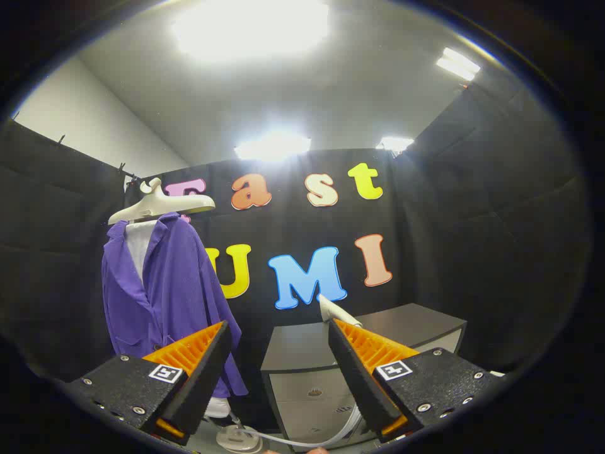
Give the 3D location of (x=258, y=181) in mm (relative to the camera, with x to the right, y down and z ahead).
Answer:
(-243, -295, 1126)

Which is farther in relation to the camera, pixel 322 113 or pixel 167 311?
pixel 322 113

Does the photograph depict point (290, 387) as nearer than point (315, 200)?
Yes

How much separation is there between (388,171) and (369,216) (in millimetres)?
394

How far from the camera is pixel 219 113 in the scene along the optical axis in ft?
6.925

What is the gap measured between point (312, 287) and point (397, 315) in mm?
462

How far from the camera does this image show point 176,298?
1.266ft

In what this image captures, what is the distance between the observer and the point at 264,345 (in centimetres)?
83.3

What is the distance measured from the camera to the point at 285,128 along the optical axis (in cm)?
268.7

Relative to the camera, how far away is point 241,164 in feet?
3.781

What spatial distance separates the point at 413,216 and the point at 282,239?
732 millimetres

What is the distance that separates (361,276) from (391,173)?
2.478 ft

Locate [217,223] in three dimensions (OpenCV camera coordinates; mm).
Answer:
(-448, -24, 1023)

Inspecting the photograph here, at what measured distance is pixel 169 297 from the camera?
37.8 cm

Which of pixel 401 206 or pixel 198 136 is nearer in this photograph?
pixel 401 206

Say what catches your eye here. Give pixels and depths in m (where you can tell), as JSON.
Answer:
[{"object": "garment steamer", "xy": [333, 310]}, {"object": "cream hanger", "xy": [161, 205]}, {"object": "purple jacket", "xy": [164, 290], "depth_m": 0.373}, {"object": "grey cabinet", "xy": [410, 325], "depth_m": 0.480}]

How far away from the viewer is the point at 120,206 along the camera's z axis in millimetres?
950

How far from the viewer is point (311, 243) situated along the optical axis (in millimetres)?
1030
